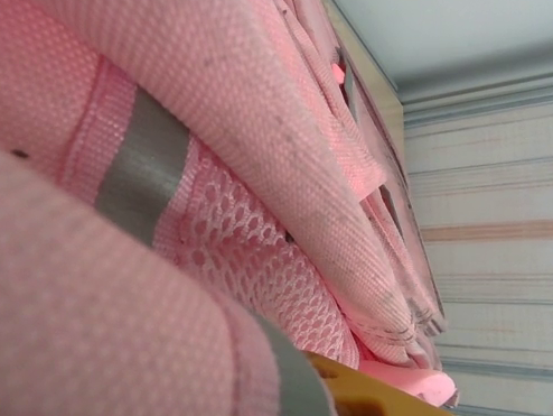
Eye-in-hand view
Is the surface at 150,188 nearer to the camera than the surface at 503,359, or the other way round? The surface at 150,188.
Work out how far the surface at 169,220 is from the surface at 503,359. 76.8cm.
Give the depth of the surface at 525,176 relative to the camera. 73.4cm.
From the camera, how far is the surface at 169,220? 8.4cm.
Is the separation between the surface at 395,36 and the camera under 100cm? Yes.
